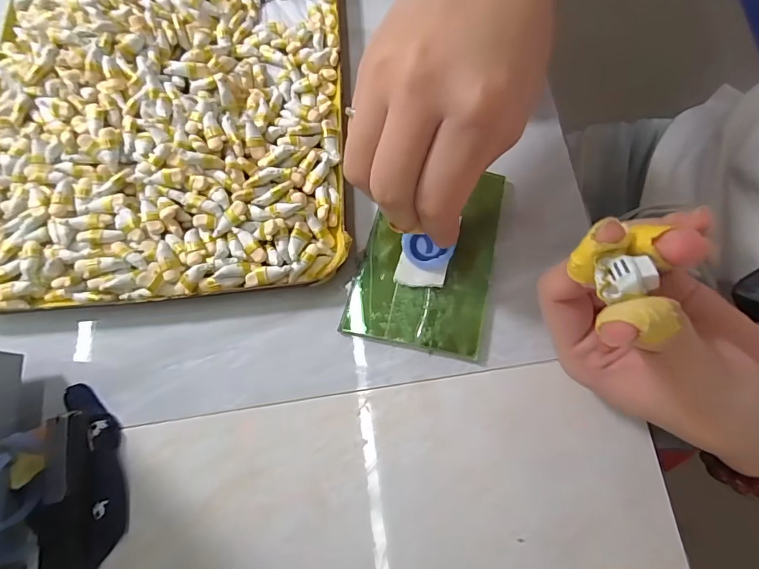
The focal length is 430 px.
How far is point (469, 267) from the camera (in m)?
0.220
